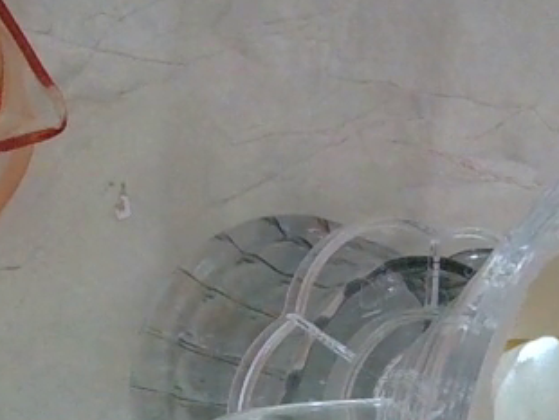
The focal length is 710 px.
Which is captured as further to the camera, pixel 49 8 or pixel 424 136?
pixel 424 136

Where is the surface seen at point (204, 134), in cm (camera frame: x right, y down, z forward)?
(-2.6, -2.7, 25.7)

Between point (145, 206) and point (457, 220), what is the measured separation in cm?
13.1

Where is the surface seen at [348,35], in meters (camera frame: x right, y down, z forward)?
(0.028, -0.070, 0.284)

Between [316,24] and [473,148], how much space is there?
0.286 feet

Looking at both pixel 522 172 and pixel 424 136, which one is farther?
pixel 522 172

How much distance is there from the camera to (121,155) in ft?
0.801

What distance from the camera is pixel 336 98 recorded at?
279mm

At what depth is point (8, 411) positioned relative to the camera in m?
0.223

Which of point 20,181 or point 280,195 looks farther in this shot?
point 280,195

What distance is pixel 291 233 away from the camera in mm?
266

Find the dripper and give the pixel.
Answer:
(336,363)

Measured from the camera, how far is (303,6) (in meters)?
0.278

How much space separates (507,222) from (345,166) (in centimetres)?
8.5

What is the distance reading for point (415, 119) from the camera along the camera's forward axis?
0.293 m

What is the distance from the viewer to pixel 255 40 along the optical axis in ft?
0.879

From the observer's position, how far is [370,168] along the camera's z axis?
282 mm

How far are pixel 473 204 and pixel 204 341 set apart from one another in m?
0.131
